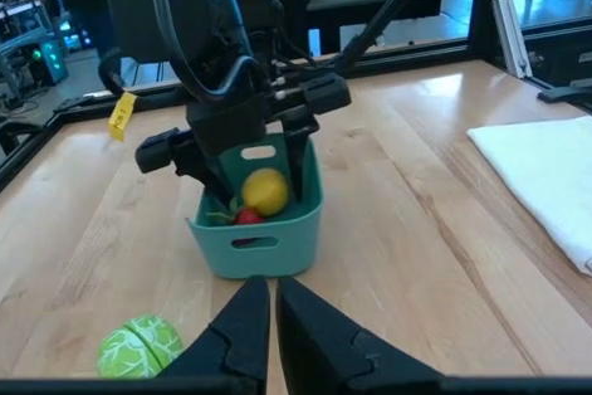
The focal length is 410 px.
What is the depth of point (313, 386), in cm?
7.4
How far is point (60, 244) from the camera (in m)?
0.410
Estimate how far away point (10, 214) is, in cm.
48.2
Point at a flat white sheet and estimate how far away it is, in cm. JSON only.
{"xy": [573, 185], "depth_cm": 34.1}
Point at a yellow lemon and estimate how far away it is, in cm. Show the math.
Position in the image: (264, 191)
Edge pixels: (241, 192), (288, 192)
Apparent size = 288 - 241 = 47 px
True size ≈ 4.2 cm
Distance from the camera = focal length * true size / apparent size = 410 * 4.2 / 47 = 36.6 cm
